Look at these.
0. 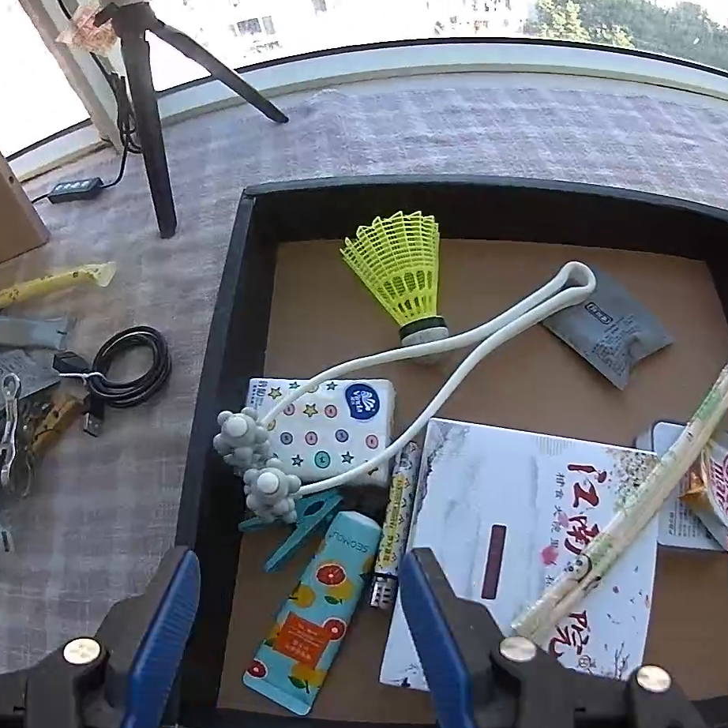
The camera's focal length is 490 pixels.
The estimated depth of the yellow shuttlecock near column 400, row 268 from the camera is 25 centimetres.
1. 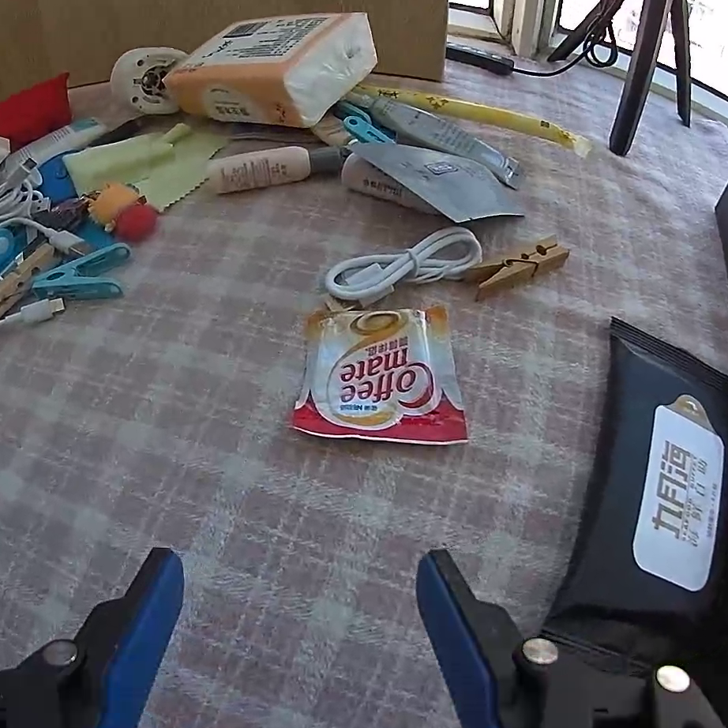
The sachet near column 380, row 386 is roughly 6 centimetres across.
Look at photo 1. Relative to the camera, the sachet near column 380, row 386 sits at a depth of 18 centimetres.
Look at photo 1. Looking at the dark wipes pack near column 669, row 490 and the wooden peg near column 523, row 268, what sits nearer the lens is the dark wipes pack.
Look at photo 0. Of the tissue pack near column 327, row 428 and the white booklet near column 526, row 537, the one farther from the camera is the tissue pack.
